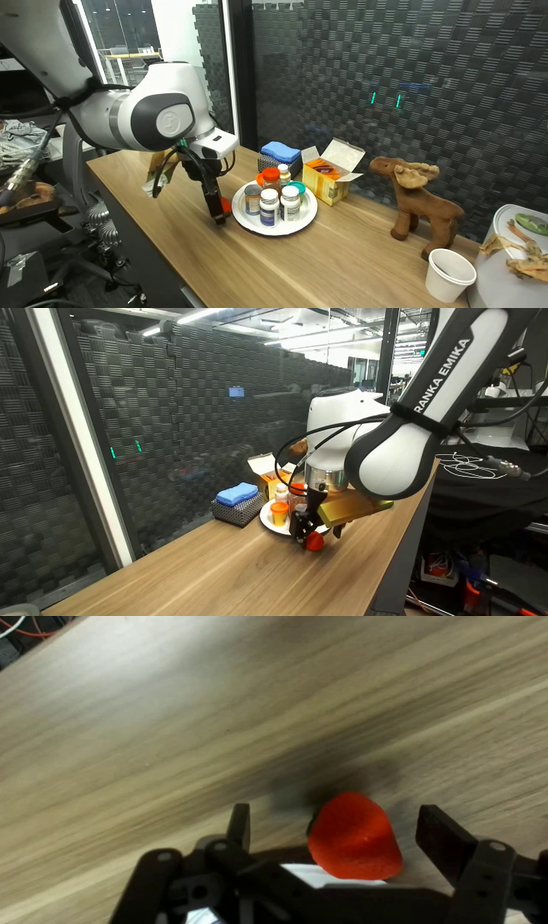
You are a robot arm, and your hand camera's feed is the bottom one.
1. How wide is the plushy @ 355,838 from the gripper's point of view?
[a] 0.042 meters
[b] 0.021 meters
[a] 0.042 meters
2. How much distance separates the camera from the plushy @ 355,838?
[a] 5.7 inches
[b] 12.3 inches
[a] 5.7 inches
